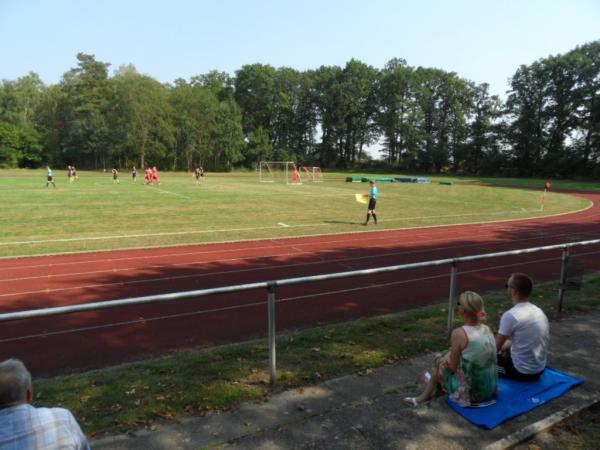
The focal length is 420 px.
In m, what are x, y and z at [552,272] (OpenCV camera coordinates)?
(6.50, 1.22, 10.87)

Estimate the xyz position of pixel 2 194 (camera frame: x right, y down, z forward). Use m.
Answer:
(-19.90, -2.04, 28.23)

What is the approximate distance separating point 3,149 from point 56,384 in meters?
83.5

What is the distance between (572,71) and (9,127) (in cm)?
9532

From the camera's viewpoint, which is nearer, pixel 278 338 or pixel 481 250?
pixel 278 338

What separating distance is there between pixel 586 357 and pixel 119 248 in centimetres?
1201

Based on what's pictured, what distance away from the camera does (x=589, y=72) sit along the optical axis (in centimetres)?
6569

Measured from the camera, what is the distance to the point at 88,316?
751 cm

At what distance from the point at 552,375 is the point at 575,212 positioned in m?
24.3

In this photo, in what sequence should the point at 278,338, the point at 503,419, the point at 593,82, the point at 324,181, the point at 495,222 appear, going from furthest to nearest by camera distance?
the point at 593,82 → the point at 324,181 → the point at 495,222 → the point at 278,338 → the point at 503,419

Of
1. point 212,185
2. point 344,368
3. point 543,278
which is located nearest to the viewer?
point 344,368

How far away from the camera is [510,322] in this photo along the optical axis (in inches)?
176

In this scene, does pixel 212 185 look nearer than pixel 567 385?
No

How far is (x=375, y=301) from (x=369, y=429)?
485cm

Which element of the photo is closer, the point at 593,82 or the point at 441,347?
the point at 441,347

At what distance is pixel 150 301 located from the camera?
365 cm

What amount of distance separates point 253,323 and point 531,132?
77.6 meters

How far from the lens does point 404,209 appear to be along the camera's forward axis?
24.5m

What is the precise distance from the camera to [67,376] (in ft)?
17.5

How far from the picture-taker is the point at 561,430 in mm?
3766

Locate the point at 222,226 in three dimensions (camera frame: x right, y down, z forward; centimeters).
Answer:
(-320, 6, 1745)

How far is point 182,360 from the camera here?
18.1ft

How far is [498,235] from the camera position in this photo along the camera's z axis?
647 inches
